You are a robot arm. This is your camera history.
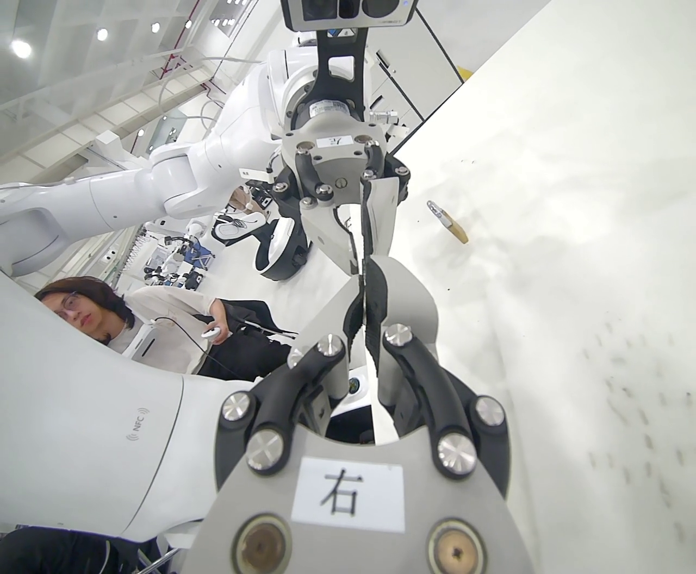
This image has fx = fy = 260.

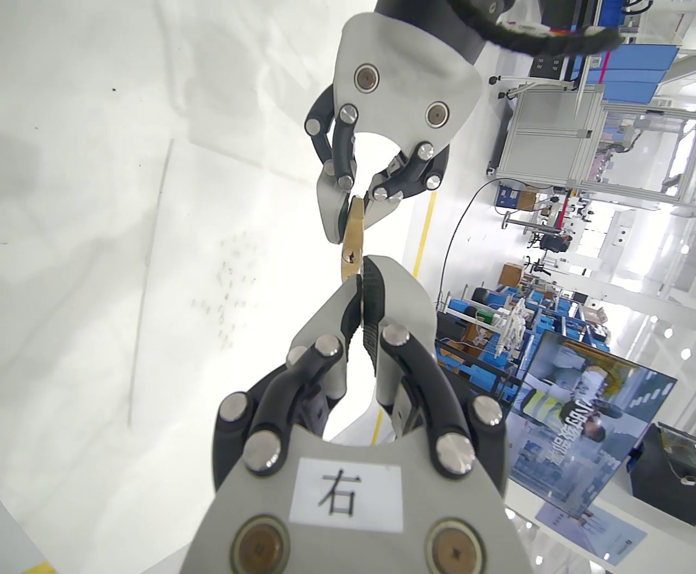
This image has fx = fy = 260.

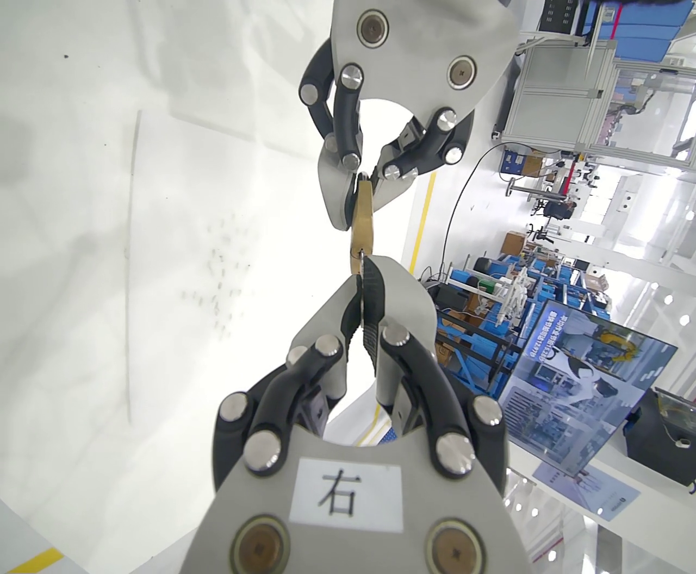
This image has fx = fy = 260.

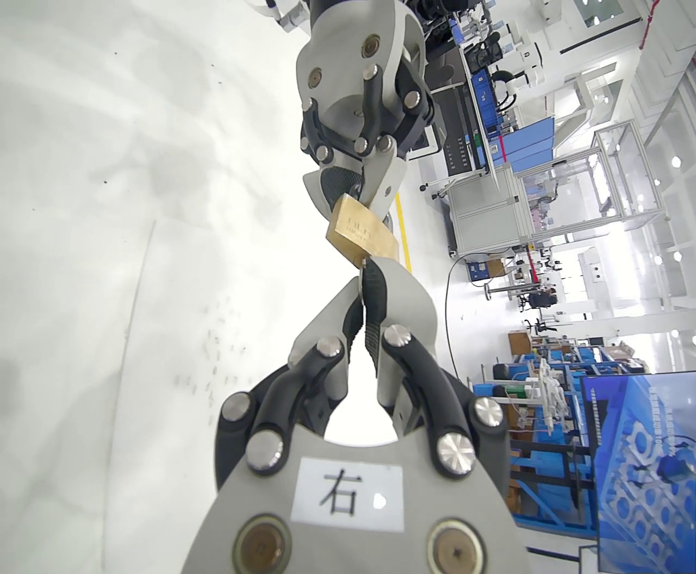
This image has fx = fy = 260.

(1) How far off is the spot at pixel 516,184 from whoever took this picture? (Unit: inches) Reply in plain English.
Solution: I'd estimate 115.1 inches.
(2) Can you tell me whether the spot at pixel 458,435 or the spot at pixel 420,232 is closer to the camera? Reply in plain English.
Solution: the spot at pixel 458,435
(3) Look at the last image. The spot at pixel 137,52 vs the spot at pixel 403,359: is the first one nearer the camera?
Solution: no
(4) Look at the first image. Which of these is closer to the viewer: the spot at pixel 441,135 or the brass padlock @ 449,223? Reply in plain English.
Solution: The brass padlock @ 449,223, by the look of it.
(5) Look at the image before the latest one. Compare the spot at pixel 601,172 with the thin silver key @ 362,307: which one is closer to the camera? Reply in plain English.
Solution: That's the thin silver key @ 362,307.
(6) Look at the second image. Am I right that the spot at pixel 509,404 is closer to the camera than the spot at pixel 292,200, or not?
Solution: no
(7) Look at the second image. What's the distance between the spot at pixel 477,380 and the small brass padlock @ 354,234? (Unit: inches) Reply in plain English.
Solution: About 118.7 inches.
